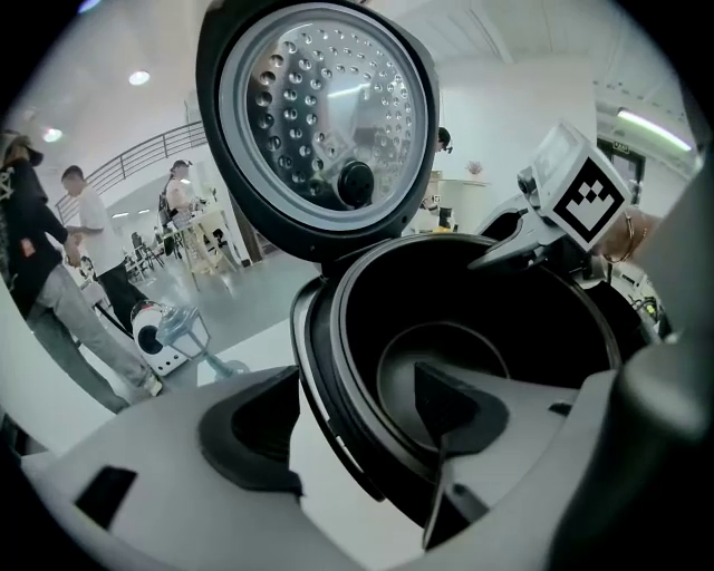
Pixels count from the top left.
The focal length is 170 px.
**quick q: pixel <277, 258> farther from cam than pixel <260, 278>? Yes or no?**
yes

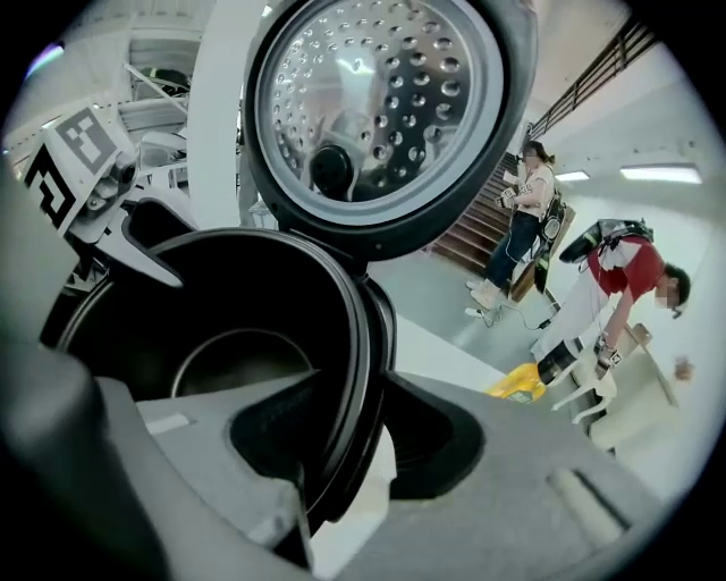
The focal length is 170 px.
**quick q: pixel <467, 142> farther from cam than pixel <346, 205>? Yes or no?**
no

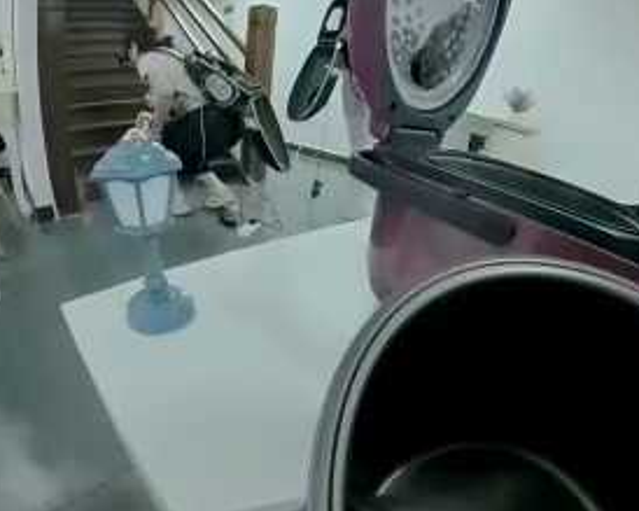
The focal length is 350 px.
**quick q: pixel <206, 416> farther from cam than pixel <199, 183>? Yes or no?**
no

